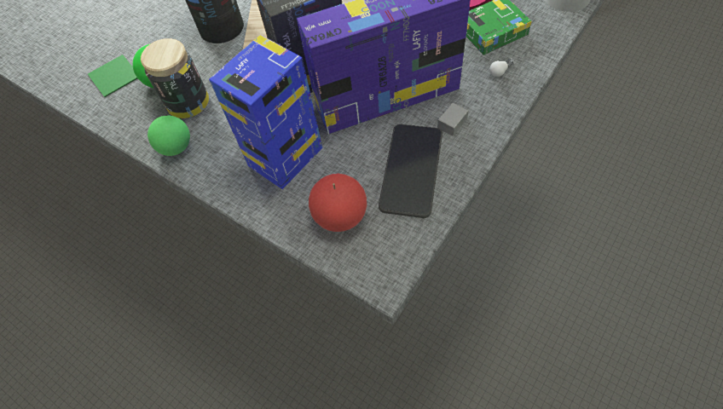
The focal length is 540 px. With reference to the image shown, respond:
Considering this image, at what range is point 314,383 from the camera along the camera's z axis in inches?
54.77

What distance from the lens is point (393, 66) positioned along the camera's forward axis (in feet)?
2.351

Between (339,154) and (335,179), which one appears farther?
(339,154)

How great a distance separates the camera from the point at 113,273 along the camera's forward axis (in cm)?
158.9

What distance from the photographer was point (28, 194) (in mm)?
1752

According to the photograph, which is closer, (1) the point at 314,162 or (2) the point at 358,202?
(2) the point at 358,202

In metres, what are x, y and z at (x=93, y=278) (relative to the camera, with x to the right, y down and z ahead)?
(-0.786, 0.216, 1.586)

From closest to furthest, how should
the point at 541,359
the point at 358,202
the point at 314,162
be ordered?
the point at 358,202 → the point at 314,162 → the point at 541,359

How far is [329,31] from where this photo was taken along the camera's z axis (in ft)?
2.132

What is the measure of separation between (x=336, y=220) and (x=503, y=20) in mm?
432

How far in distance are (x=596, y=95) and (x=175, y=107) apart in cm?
146.4

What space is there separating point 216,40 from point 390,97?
32.6 centimetres

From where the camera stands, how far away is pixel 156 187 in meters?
1.730

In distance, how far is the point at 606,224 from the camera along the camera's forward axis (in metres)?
1.553

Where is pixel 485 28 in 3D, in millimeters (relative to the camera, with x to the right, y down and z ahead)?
(190, -270, 829)

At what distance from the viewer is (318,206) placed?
65.8 cm

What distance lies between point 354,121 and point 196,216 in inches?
40.47

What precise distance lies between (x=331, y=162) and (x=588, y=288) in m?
1.004

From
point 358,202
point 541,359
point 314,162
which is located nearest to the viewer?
point 358,202

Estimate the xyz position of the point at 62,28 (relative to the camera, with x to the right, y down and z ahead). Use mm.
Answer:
(-520, -306, 941)

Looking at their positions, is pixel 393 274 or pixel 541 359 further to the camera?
pixel 541 359

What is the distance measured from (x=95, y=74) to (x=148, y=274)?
0.839 metres

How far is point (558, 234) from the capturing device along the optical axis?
1.548 meters
